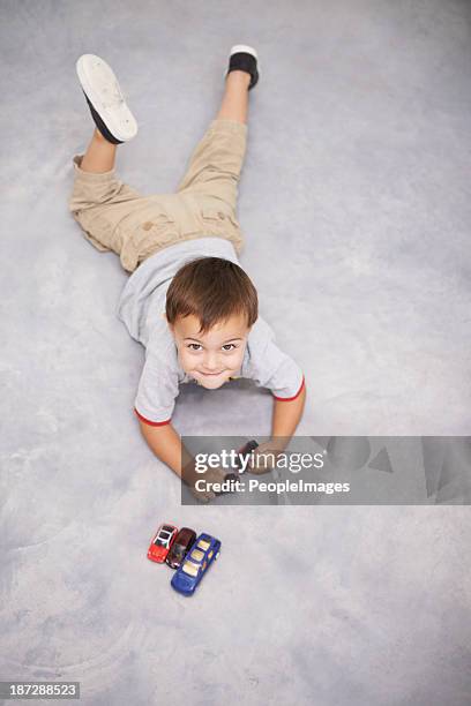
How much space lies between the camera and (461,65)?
5.66 ft

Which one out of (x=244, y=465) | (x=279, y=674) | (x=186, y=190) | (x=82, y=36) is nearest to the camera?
(x=279, y=674)

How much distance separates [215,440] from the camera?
1.15m

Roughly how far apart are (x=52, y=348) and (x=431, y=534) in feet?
2.50

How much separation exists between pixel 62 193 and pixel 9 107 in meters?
0.30

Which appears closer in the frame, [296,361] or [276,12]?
[296,361]

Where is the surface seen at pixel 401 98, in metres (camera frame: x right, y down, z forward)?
(0.43, -0.66, 1.67)

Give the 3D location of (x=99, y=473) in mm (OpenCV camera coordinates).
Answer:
(-233, 208, 1102)

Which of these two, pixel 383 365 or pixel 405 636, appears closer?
pixel 405 636

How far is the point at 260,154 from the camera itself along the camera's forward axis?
154cm

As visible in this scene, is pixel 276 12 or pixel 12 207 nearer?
pixel 12 207

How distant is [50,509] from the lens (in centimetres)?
106

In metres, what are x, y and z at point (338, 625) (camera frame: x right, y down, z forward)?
(0.16, 0.41, 0.97)

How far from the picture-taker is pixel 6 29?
5.51 feet

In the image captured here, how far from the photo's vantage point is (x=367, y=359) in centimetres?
126

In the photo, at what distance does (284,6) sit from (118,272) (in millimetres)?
1018

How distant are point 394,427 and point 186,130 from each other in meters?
0.88

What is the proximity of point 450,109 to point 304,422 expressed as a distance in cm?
98

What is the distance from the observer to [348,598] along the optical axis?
3.26 feet

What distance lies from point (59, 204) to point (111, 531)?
2.47ft

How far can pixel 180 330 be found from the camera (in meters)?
0.96

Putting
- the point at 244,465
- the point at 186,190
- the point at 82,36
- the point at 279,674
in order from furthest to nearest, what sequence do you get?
the point at 82,36 → the point at 186,190 → the point at 244,465 → the point at 279,674

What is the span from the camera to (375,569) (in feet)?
3.35
